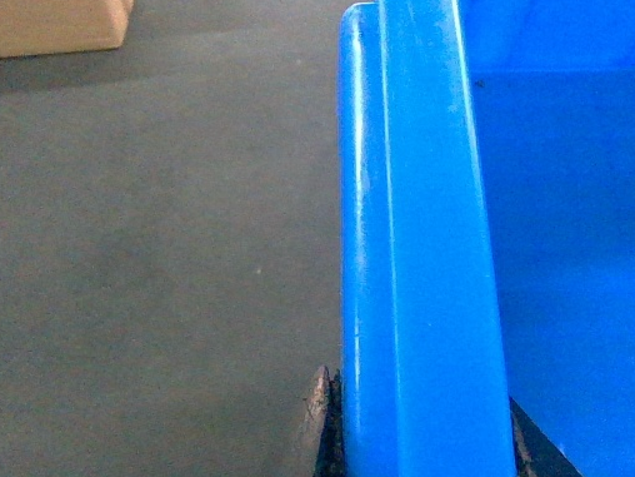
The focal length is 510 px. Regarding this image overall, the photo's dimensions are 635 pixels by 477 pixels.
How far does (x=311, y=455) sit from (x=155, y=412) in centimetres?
35.3

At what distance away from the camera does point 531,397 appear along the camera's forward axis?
0.217 m

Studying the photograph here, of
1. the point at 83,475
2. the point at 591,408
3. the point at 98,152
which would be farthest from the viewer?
the point at 98,152

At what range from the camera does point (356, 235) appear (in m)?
0.083

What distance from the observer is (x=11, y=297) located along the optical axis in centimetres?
49.1

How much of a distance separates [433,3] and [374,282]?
5.3 centimetres

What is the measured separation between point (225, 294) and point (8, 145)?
0.390 meters

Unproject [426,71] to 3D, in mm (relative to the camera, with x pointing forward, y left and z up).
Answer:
(86, -19, 28)

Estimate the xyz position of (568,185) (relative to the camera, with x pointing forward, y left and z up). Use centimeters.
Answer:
(25.9, -13.1, 2.8)

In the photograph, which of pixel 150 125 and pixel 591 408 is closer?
pixel 591 408

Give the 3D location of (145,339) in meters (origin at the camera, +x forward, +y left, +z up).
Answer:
(0.443, 0.146, -0.087)

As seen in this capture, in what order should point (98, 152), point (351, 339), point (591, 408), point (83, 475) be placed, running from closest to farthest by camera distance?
point (351, 339)
point (591, 408)
point (83, 475)
point (98, 152)

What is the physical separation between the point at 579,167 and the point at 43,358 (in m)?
0.427

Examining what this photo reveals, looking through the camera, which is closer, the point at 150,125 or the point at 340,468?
the point at 340,468

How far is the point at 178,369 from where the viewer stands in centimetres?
42.1

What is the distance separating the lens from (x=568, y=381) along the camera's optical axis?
218 mm

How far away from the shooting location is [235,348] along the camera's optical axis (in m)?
0.436

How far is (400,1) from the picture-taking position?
94 mm

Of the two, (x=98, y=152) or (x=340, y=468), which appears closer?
(x=340, y=468)

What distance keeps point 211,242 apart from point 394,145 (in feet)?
1.514

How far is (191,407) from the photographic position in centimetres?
39.5

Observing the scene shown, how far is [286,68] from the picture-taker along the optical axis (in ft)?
2.520
